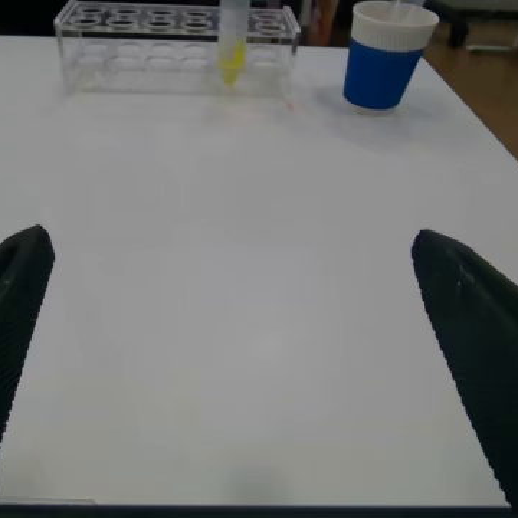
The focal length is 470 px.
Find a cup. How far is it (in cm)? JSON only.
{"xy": [392, 30], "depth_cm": 41.9}
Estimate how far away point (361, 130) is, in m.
0.459
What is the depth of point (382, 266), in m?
0.322
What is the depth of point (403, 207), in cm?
37.0
